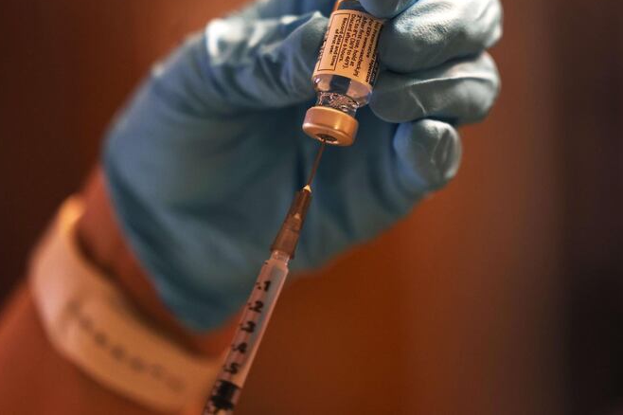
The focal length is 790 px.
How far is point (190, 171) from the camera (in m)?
0.251
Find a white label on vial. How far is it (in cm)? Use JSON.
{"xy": [350, 46], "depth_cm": 17.3}
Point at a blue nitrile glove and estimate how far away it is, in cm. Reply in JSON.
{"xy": [257, 106], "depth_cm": 22.8}
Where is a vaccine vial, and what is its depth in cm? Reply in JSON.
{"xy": [344, 73], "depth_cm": 17.1}
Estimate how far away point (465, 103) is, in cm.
19.8
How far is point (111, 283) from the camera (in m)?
0.254
